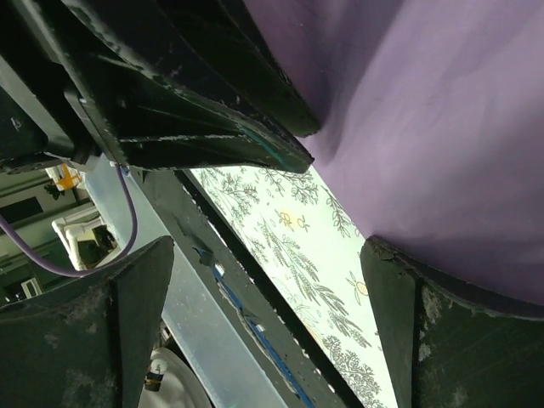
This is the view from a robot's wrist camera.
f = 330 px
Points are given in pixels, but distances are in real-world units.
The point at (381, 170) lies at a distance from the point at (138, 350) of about 11.5 centimeters.
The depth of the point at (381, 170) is 14.2 centimeters.
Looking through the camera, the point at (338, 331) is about 22.1 centimeters away.
